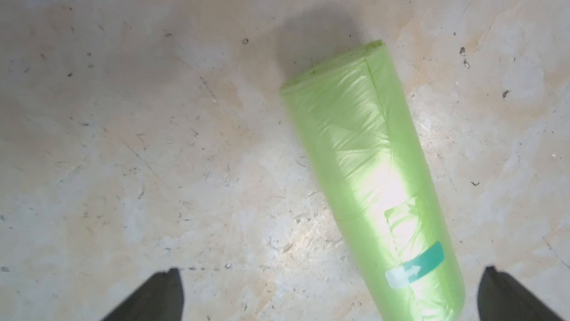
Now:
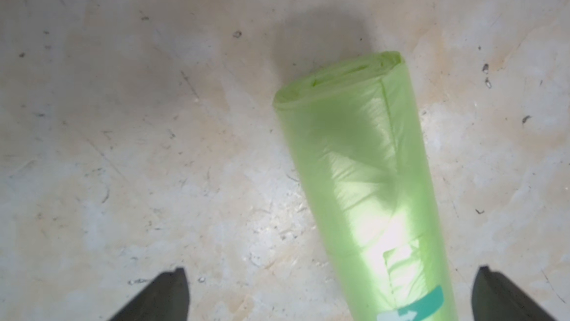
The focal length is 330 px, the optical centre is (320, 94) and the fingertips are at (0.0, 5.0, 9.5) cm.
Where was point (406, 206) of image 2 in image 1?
[399, 168]
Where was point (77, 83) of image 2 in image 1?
[114, 94]
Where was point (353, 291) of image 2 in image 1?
[362, 251]
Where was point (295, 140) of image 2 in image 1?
[300, 121]
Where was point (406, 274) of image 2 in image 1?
[407, 230]
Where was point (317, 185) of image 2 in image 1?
[321, 156]
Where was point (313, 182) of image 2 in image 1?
[317, 154]
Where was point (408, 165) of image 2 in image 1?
[397, 133]
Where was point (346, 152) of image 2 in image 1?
[342, 123]
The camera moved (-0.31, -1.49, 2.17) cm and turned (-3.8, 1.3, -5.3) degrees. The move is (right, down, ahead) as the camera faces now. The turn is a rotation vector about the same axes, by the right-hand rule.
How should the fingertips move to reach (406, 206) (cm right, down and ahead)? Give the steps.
Match in image 1: (399, 168)
Lens distortion: small
Without the rotation = (399, 168) rotated by (3.8, -1.3, 5.3) degrees = (384, 152)
Parallax in y = 152 - 206 = -54 px
Pixels from centre = 152 - 94 = 58 px
Depth = (focal length * move down - pixels from centre * move ahead) / parallax = (330 * (-1.49) - 58 * 2.17) / (-54) = (-491.7 - 125.86) / (-54) = -617.56 / (-54) = 11.4 cm
Right of the camera: about 3.0 cm
Down from the camera: about 3.6 cm
From the fingertips = (right, down, depth) - fingertips = (3.0, 3.6, 11.4) - (0.0, 5.0, 9.5) = (3.0, -1.4, 1.9) cm
If I closed now, would that point be between the fingertips? no
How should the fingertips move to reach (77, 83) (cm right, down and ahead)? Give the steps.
Match in image 1: (114, 94)
Lens distortion: small
Without the rotation = (114, 94) rotated by (3.8, -1.3, 5.3) degrees = (104, 52)
Parallax in y = 52 - 83 = -31 px
Pixels from centre = 52 - 94 = -42 px
Depth = (focal length * move down - pixels from centre * move ahead) / parallax = (330 * (-1.49) - (-42) * 2.17) / (-31) = (-491.7 - (-91.14)) / (-31) = -400.56 / (-31) = 12.9 cm
Right of the camera = (x - centre x) * depth / focal length = (77 - 320) * 12.9 / 330 = -9.5 cm
Down from the camera = (y - centre y) * depth / focal length = (83 - 94) * 12.9 / 330 = -0.4 cm
From the fingertips = (right, down, depth) - fingertips = (-9.5, -0.4, 12.9) - (0.0, 5.0, 9.5) = (-9.5, -5.4, 3.4) cm
If I closed now, would that point be between the fingertips? no
